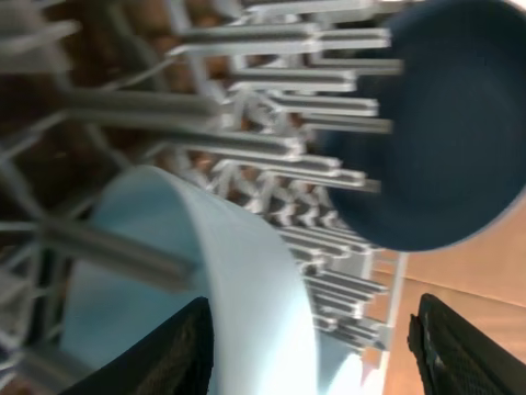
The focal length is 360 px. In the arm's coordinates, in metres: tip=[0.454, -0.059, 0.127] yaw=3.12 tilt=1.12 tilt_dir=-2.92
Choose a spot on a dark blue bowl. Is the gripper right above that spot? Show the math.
Dark blue bowl: at (455, 121)
Going straight down, the gripper lands at: (162, 284)
Offset right in the picture ≈ 0.239 m
Offset up in the picture ≈ 0.053 m
Picture right, in the arm's axes = (cos(yaw), sin(yaw)) = (cos(3.12), sin(3.12)) = (-1.000, 0.022)
Picture up, in the arm's axes = (-sin(yaw), cos(yaw)) = (-0.022, -1.000)
Move = offset right × picture right + offset up × picture up = 0.239 × (-1.000, 0.022) + 0.053 × (-0.022, -1.000) = (-0.240, -0.048) m
New position = tip + move = (0.454, -0.059) + (-0.240, -0.048) = (0.214, -0.107) m
Distance to move = √((-0.240)² + (-0.048)²) = 0.245 m
Lined up (within 0.02 m)? 0.245 ≥ 0.02, so no
